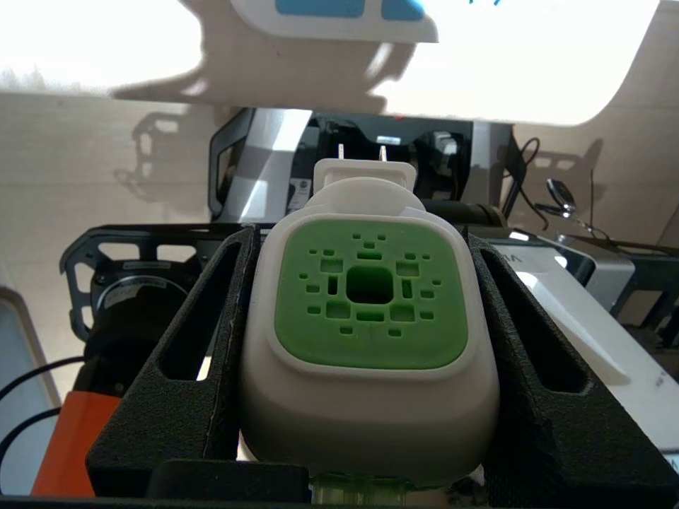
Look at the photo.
Question: Please compare the point at x=392, y=101 and the point at x=578, y=488 and say which is nearer to the camera.
Answer: The point at x=578, y=488.

Question: depth from camera for the point at x=365, y=306
Answer: Around 8 centimeters.

Question: Okay, the point at x=105, y=291 versus the point at x=318, y=285: which one's closer to the camera?
Answer: The nearer one is the point at x=318, y=285.

Question: How far is the point at x=651, y=418 away from the point at x=589, y=51?
Answer: I get 24 centimeters.

